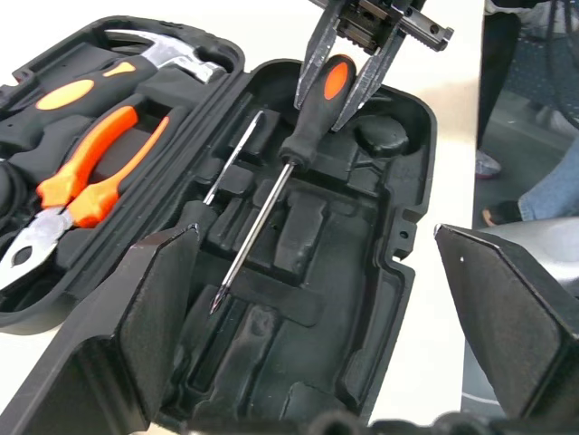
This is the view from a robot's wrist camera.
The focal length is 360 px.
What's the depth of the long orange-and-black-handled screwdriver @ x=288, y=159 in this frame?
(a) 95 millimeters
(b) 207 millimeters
(b)
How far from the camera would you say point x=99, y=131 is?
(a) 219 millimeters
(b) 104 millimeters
(a)
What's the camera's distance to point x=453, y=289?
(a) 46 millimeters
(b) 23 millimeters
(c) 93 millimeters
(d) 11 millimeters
(c)
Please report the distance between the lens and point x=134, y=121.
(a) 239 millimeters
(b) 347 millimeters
(a)
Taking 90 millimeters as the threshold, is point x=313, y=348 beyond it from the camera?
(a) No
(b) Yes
(b)
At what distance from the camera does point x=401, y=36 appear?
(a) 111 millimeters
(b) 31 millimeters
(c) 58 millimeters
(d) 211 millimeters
(d)
